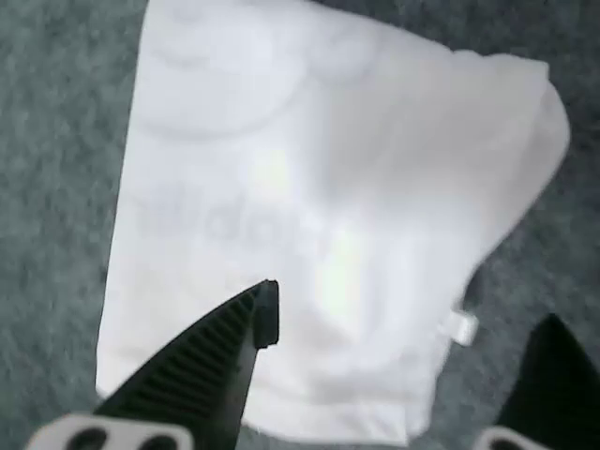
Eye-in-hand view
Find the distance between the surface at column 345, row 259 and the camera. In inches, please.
7.3 inches
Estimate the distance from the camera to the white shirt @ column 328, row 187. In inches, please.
7.0 inches
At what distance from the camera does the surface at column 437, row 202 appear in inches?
6.9 inches
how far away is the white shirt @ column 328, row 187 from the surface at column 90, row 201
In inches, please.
4.2 inches
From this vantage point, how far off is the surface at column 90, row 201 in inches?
7.5 inches
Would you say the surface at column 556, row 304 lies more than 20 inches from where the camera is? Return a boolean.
False
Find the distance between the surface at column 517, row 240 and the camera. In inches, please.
7.0 inches
